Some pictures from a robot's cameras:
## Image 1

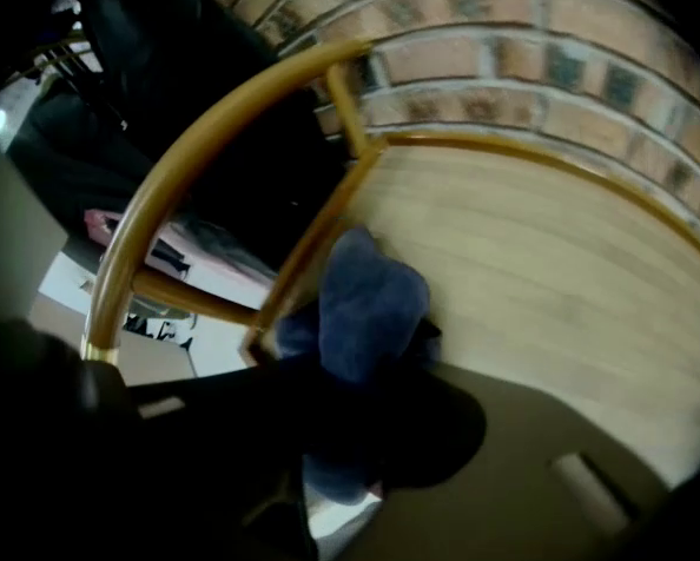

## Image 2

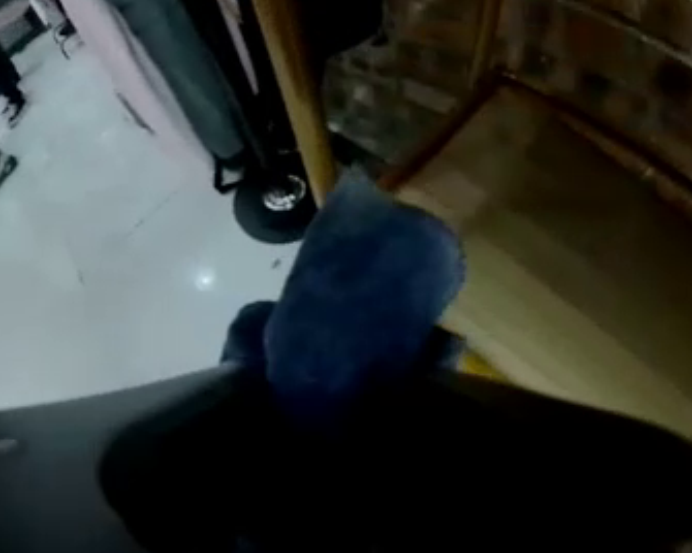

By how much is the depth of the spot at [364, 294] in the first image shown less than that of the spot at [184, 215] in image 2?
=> 28.8 inches
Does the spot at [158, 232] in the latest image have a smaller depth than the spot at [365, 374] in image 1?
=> Nope
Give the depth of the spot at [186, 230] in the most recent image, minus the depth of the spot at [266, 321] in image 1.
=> 26.0 inches
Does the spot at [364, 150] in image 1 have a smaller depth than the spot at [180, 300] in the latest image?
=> Yep
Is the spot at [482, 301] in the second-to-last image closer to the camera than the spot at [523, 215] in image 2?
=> Yep
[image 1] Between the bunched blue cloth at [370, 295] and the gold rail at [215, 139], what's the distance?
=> Around 5.0 inches
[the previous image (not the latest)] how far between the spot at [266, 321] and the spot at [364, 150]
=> Around 8.1 inches
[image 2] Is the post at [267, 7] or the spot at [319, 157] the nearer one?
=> The post at [267, 7]
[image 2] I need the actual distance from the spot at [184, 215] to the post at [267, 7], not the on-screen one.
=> Around 34.3 inches
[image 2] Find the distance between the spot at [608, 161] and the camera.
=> Around 9.8 inches
